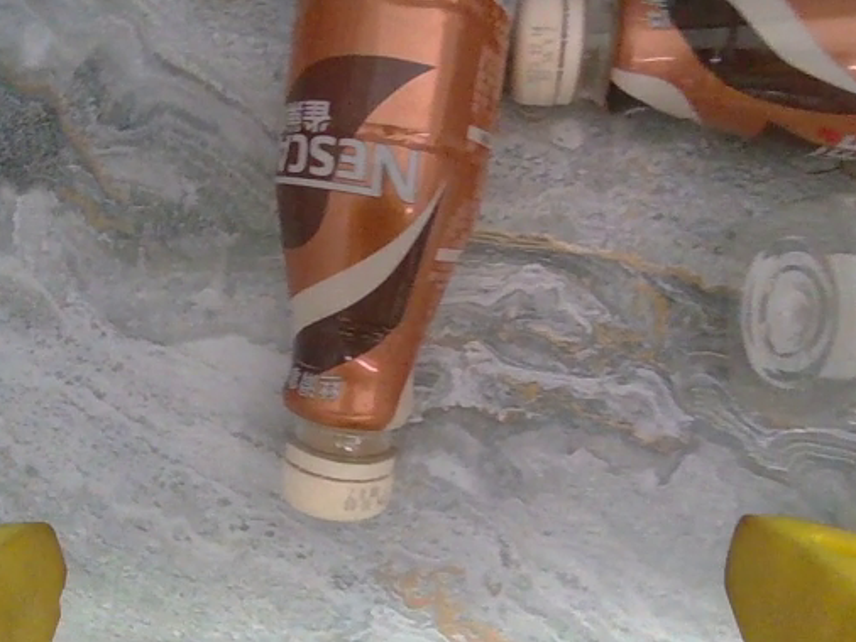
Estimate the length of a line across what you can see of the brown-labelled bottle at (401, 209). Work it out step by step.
Physical size ≈ 5.1 cm
Endpoints: (277, 190), (472, 221)
Size in pixels = √((472 − 277)² + (221 − 190)²) = 197 px
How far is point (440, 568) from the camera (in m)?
0.210
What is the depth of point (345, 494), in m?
0.180
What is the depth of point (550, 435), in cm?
21.2
